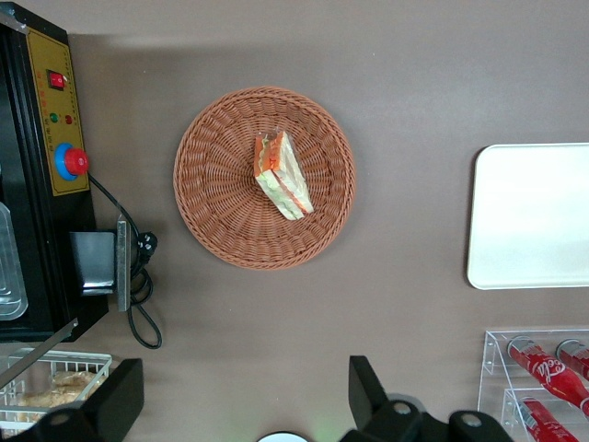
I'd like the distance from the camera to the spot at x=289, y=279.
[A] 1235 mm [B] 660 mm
B
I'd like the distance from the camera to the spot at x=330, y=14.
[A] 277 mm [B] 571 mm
B
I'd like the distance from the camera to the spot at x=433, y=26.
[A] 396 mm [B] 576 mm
B
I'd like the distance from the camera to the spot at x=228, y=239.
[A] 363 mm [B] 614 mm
B
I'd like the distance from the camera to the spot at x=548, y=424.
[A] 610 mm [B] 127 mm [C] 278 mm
A
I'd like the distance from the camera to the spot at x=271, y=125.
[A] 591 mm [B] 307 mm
A
